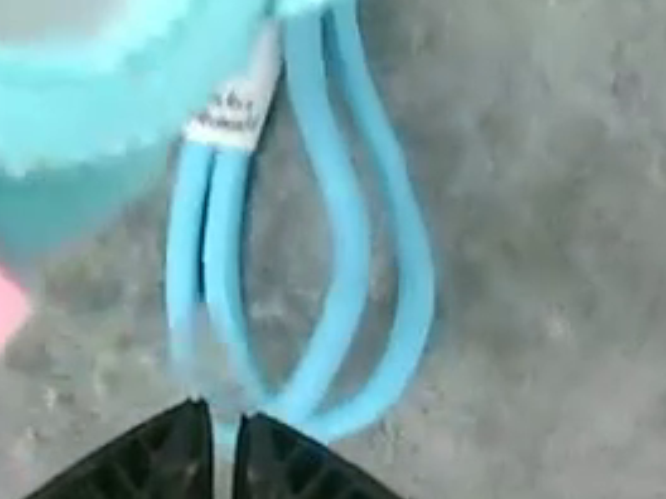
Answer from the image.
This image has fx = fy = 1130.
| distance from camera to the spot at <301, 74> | 0.18m |
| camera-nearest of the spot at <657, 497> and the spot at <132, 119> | The spot at <132, 119> |
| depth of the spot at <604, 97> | 0.19m |
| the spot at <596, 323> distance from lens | 0.20m |
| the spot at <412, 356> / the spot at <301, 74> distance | 0.05m |
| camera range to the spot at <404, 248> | 0.19m |
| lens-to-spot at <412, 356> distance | 0.20m |
